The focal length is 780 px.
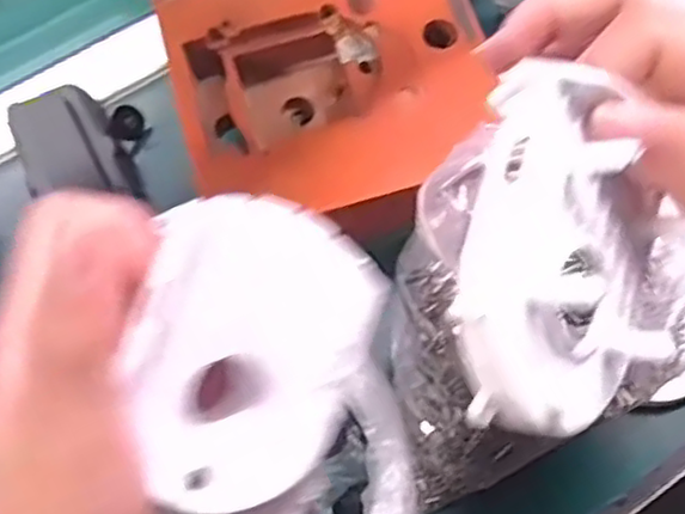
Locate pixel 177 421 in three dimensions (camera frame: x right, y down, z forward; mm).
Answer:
(-47, 47, 225)

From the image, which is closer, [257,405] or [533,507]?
[257,405]

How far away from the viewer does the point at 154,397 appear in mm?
222

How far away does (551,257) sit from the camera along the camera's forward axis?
17.5 centimetres

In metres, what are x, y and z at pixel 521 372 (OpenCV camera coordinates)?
(0.040, 0.026, 0.171)

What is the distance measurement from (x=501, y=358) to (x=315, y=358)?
0.277 ft

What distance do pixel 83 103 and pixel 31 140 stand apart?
34mm

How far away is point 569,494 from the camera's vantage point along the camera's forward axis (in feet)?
1.206

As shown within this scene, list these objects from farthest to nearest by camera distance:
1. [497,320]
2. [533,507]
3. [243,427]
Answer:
[533,507], [243,427], [497,320]

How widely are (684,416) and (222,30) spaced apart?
0.979 ft

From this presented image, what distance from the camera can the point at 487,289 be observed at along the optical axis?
168mm

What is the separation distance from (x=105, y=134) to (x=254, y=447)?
0.261 m

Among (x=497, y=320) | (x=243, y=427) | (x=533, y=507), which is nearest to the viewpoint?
(x=497, y=320)

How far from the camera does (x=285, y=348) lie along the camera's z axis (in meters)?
0.237

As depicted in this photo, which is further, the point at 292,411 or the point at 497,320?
the point at 292,411

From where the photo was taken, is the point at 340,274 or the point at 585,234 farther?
the point at 340,274

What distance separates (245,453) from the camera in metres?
0.233

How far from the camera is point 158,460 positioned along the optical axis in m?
0.222

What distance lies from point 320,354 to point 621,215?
9.9cm

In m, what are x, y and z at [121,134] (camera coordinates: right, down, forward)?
(-0.123, -0.068, 0.454)

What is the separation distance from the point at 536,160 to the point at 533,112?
12 mm

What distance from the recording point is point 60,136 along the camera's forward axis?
1.425 ft

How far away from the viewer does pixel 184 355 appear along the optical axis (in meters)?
0.223
